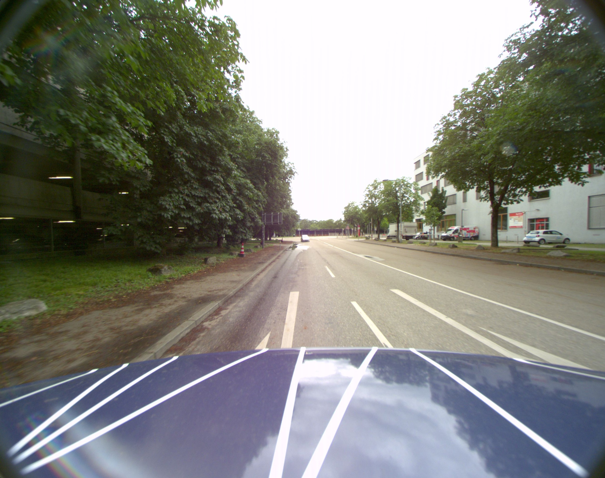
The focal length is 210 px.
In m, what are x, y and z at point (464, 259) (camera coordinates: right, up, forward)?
(10.03, -1.14, 13.27)

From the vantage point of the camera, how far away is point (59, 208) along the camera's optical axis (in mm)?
10135

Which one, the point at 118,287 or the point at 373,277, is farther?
the point at 373,277

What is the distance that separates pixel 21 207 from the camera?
875cm

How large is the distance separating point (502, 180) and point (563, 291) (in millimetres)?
11014

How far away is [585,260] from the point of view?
9.93m

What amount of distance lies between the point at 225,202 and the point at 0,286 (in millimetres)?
6532

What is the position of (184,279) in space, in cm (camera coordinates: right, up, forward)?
(-429, -136, 766)

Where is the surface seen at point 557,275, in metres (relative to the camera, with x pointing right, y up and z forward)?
(9.72, -1.32, 8.12)

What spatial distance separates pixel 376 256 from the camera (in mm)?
16080

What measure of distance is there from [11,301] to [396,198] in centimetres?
3504

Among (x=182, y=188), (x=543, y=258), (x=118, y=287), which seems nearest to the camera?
(x=118, y=287)

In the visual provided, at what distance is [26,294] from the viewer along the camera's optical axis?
4.75 meters

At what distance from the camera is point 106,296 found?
520 cm

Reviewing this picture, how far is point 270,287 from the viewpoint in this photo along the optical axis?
7.09 metres

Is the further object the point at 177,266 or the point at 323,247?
the point at 323,247

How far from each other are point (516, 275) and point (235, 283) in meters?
10.7

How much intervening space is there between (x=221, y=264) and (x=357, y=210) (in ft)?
156

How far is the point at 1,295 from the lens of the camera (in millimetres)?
4671

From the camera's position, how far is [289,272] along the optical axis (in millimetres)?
10067

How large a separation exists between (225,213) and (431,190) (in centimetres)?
5167

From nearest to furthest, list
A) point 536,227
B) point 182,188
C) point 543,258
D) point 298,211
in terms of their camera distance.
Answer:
point 182,188 → point 543,258 → point 536,227 → point 298,211
